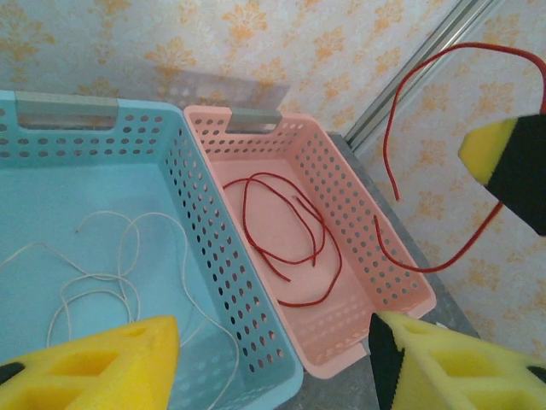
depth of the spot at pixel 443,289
53.3 cm
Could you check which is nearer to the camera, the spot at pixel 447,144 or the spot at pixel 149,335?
The spot at pixel 149,335
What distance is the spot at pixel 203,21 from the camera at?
36.0 cm
